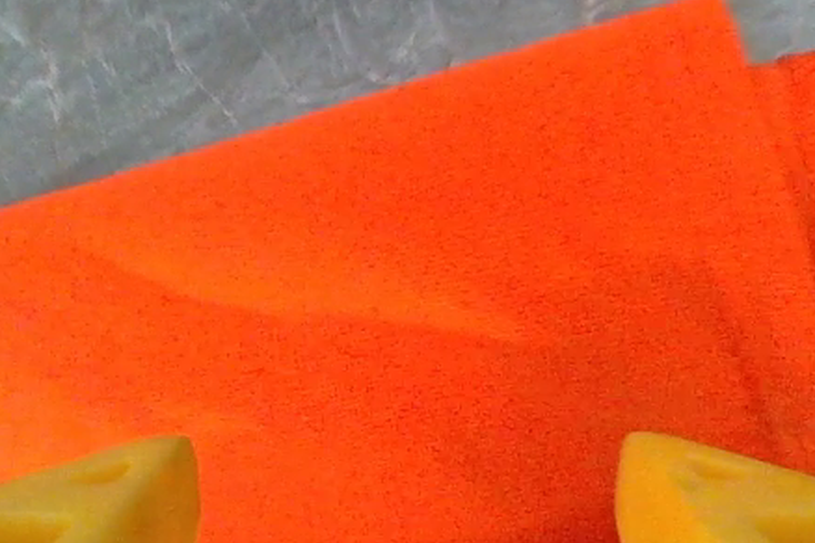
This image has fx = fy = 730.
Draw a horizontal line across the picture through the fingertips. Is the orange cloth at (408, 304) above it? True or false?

true

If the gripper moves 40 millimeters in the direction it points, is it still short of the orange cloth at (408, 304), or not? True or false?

true

